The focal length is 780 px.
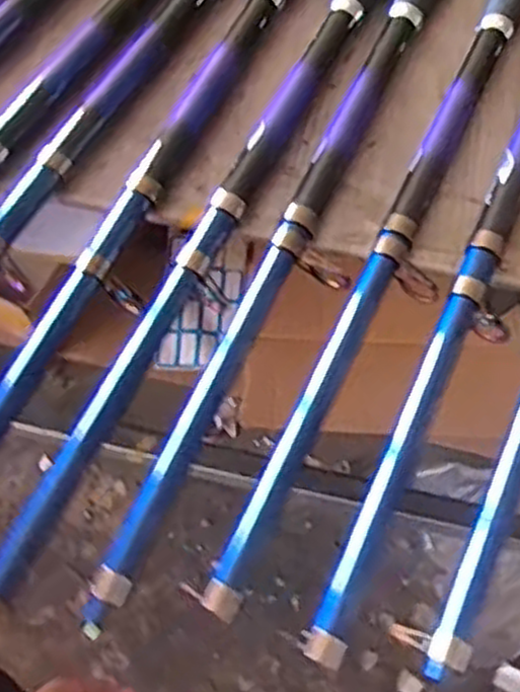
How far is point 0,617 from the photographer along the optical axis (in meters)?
1.101

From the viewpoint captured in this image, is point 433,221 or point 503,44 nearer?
point 433,221

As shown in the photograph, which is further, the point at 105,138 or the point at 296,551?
the point at 296,551

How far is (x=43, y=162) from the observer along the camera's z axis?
433 millimetres

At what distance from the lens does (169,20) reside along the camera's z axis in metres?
0.486

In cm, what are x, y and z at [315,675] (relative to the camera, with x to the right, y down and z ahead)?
(7.4, 41.4, 106.6)

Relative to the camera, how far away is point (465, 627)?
1.053 meters

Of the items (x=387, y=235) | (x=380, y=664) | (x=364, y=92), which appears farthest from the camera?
(x=380, y=664)

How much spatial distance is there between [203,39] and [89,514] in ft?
2.687

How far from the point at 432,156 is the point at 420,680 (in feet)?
2.778

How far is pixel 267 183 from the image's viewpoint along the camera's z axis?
1.450 ft

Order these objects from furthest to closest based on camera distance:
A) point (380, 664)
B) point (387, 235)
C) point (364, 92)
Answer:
point (380, 664), point (364, 92), point (387, 235)

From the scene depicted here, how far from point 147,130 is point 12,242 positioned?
10.4 centimetres

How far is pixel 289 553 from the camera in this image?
1.122m

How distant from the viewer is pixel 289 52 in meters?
0.487

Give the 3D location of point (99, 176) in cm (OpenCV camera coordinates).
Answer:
(-9.3, -9.9, 45.2)

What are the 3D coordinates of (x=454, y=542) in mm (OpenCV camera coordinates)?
(271, 266, 1117)

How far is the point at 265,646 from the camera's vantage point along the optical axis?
1087mm

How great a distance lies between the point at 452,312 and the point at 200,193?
0.156 metres

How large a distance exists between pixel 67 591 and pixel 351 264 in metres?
0.863

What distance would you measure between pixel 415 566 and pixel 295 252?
81.4 cm

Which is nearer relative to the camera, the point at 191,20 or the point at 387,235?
the point at 387,235

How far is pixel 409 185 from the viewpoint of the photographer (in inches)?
16.38
